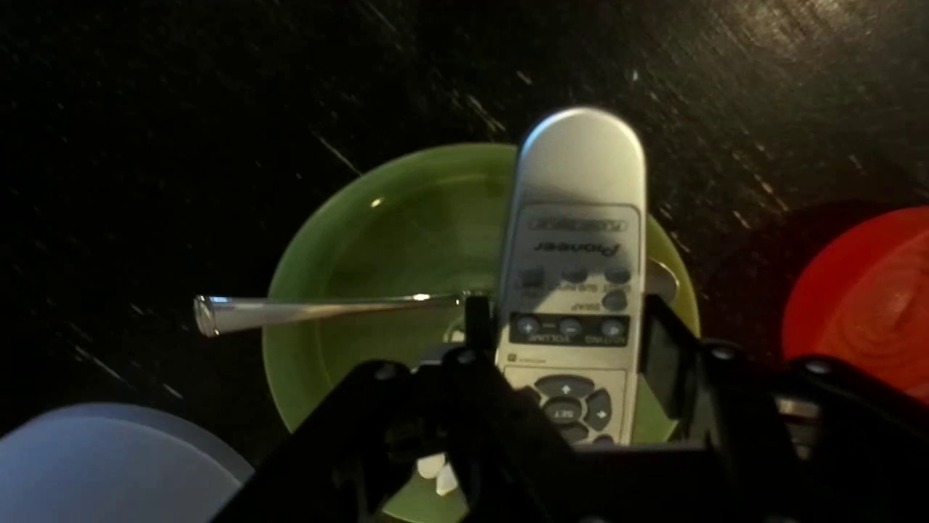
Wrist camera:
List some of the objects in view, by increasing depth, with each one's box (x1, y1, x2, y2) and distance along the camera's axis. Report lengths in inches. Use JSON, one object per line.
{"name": "metal spoon", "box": [194, 258, 679, 337], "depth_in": 8.8}
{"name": "green bowl", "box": [263, 144, 699, 523], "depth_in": 9.0}
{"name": "red plate", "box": [782, 207, 929, 404], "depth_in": 9.1}

